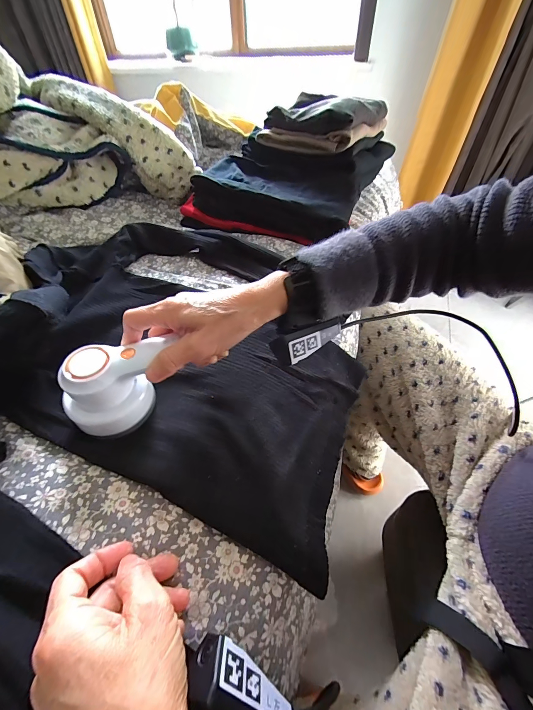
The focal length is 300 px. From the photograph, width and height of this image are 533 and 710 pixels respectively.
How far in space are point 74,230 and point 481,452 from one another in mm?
723

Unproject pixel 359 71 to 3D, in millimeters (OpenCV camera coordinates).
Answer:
(386, -1182, 1264)

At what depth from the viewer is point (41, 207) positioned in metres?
0.56

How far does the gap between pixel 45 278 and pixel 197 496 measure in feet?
1.08

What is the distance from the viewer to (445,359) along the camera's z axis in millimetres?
462

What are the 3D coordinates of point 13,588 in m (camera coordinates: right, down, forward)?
(-0.168, 0.155, 0.201)

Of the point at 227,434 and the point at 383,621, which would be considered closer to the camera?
the point at 227,434

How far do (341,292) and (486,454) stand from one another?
32.6 cm

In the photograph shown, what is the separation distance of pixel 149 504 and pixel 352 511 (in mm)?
633

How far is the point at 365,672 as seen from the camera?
551 mm

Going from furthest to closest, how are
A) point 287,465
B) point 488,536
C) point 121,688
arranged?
point 488,536
point 287,465
point 121,688

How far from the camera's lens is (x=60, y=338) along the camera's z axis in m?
0.34

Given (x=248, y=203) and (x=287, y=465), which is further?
(x=248, y=203)

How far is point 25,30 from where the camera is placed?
5.082 feet

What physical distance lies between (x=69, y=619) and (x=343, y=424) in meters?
0.29

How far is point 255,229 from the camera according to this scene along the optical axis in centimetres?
56.5

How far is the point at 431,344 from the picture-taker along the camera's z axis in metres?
0.47

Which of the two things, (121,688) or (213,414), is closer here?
(121,688)

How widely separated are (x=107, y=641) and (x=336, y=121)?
74.0cm

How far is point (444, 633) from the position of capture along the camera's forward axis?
0.29 m

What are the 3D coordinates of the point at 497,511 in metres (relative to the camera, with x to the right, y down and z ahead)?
(0.254, 0.172, 0.334)

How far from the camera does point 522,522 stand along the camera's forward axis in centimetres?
30.0

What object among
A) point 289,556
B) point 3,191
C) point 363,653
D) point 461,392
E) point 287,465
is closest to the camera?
point 289,556
